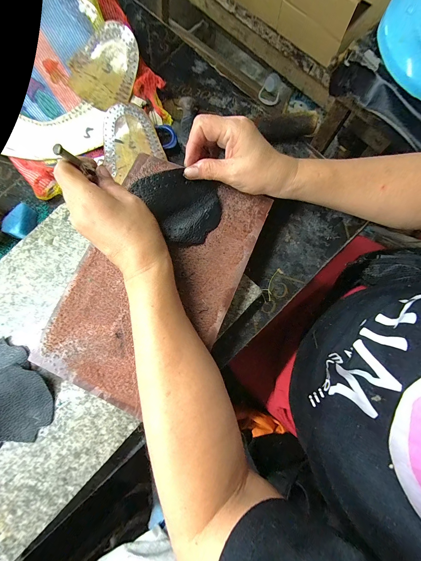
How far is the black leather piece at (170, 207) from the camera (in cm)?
25.4
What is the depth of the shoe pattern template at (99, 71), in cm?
30.8
